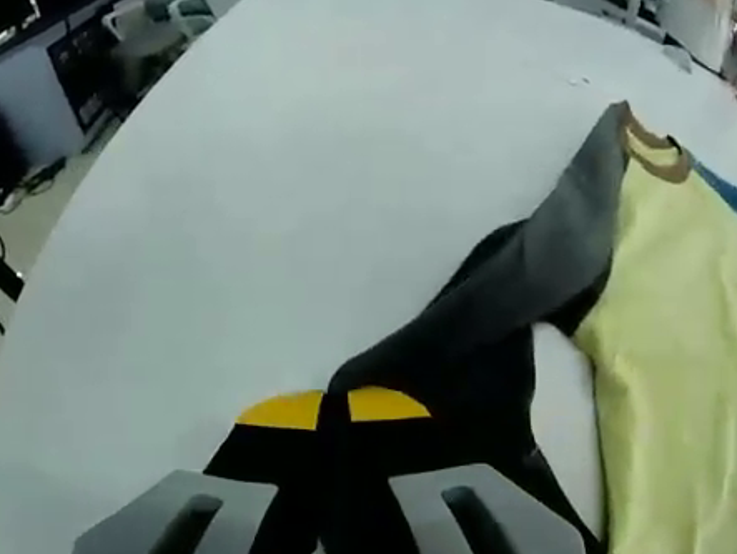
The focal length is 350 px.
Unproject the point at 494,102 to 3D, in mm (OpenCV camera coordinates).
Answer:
(113, -142, 260)

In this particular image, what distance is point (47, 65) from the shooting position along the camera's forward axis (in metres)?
0.846

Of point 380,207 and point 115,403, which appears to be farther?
point 380,207

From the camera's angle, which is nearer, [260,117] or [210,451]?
[210,451]

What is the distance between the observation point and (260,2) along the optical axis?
46.2 cm

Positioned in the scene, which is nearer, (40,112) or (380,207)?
(380,207)

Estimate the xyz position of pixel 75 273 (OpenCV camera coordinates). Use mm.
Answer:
(-163, 4, 149)

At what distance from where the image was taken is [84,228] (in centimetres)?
16.6

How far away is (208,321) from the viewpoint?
144 millimetres

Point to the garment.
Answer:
(709, 345)

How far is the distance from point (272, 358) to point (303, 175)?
4.34 inches

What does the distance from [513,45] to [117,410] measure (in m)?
0.521

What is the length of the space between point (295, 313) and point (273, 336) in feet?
0.046

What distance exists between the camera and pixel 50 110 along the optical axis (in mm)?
1019

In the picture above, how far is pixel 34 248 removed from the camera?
0.942 metres

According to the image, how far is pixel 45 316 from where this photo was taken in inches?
5.21

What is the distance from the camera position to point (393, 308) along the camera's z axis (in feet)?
0.507

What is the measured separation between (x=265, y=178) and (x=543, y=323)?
0.170 meters
